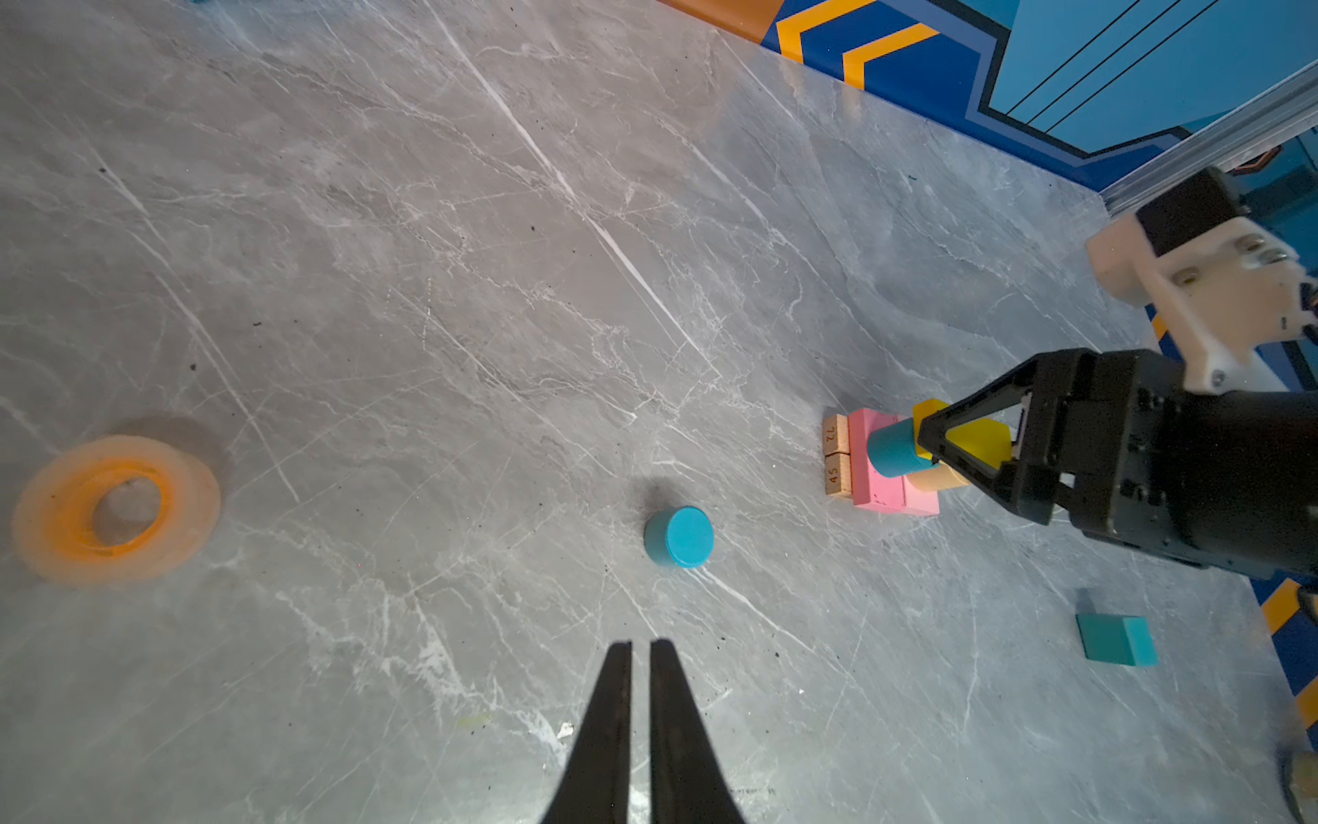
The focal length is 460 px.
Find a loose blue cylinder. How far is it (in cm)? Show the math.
Pixel: (678, 536)
Endpoints: (642, 537), (714, 537)
Span in pixels = 714 - 642 = 72 px
True span ≈ 3.9 cm
Distance from the camera = focal length * true span / span in pixels = 460 * 3.9 / 72 = 24.9 cm
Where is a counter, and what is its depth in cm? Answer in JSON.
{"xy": [428, 285], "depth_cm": 25.7}
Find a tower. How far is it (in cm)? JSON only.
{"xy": [887, 481], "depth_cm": 29.4}
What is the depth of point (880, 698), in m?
0.283
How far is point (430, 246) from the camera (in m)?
0.264
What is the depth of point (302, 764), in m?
0.184
